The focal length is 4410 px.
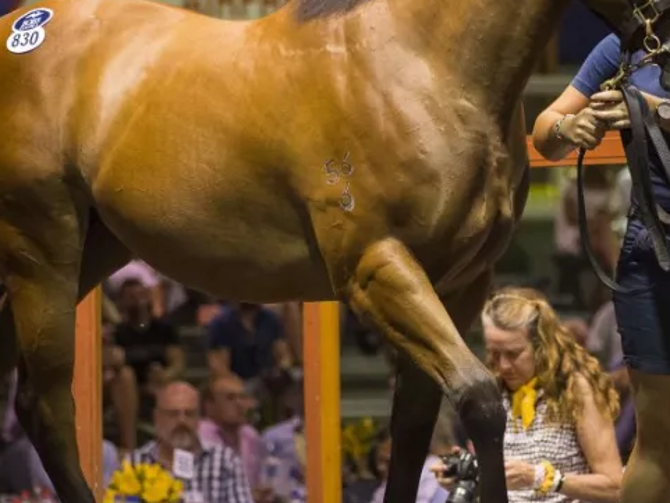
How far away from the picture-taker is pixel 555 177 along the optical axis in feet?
95.9

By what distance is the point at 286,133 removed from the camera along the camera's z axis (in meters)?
9.65

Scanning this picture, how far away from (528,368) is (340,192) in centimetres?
302

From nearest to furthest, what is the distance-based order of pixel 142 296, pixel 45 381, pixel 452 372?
pixel 452 372
pixel 45 381
pixel 142 296

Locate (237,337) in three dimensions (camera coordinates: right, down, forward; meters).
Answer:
(-0.57, 0.51, 25.94)

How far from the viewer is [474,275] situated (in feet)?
32.3

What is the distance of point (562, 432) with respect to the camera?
480 inches

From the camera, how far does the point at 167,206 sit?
10.1 metres

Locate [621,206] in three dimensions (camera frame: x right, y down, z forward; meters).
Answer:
(1.70, -0.26, 26.10)

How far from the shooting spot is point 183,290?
28.6 metres

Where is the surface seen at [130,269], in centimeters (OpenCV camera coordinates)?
(-123, 11, 2651)

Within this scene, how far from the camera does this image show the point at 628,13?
29.5 ft

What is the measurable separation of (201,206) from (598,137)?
1.19m

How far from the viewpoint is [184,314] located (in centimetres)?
2980

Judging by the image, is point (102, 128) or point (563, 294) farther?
point (563, 294)

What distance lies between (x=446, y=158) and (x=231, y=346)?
1661 cm

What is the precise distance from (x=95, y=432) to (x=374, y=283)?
366cm

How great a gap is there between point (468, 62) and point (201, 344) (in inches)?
768

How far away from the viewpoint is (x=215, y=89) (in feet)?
32.7

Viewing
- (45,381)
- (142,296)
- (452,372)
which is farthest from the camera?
(142,296)

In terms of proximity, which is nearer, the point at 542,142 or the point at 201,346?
the point at 542,142

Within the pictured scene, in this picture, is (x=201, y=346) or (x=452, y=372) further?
(x=201, y=346)

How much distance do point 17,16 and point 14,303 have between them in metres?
0.76
